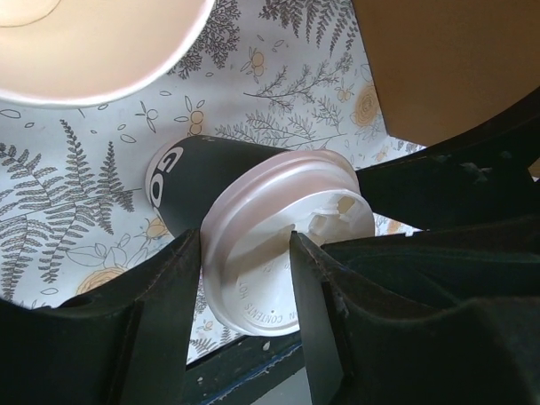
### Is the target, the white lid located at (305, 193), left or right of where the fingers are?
Right.

